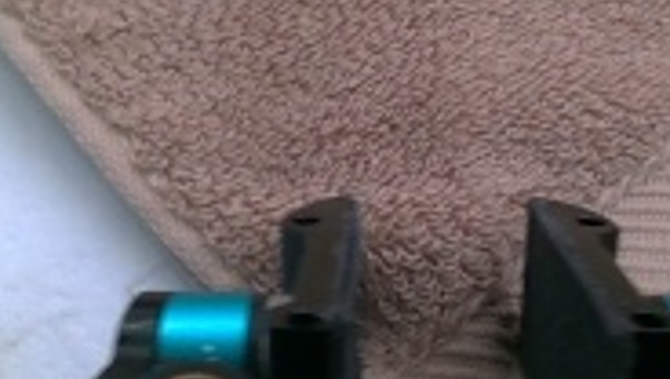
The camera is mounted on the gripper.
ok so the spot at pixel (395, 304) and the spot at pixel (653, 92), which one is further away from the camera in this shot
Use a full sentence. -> Checking the spot at pixel (395, 304) against the spot at pixel (653, 92), the farther from the camera turns out to be the spot at pixel (653, 92).
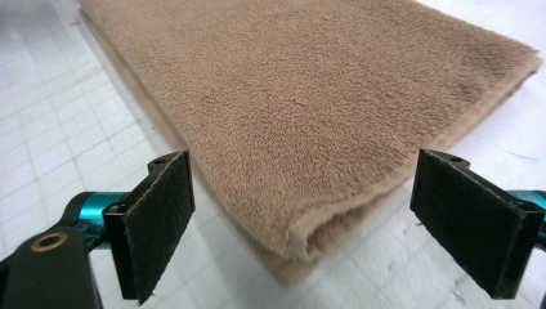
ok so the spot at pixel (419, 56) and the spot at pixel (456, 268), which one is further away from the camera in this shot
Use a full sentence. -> Checking the spot at pixel (419, 56) against the spot at pixel (456, 268), the farther from the camera turns out to be the spot at pixel (419, 56).
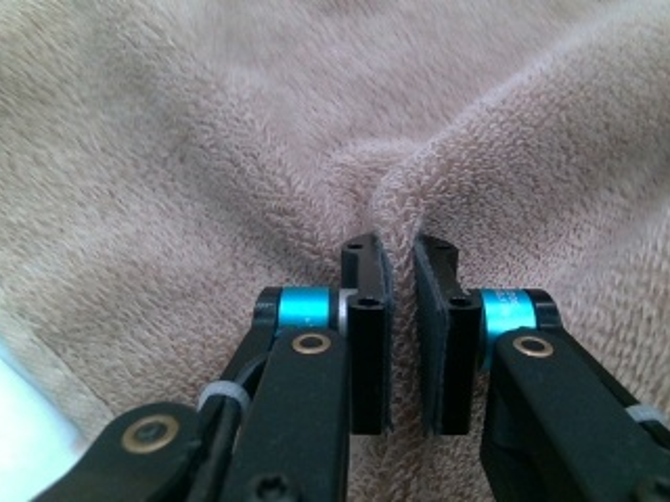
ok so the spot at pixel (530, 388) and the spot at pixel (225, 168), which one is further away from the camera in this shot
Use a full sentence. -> Checking the spot at pixel (530, 388) against the spot at pixel (225, 168), the farther from the camera turns out to be the spot at pixel (225, 168).
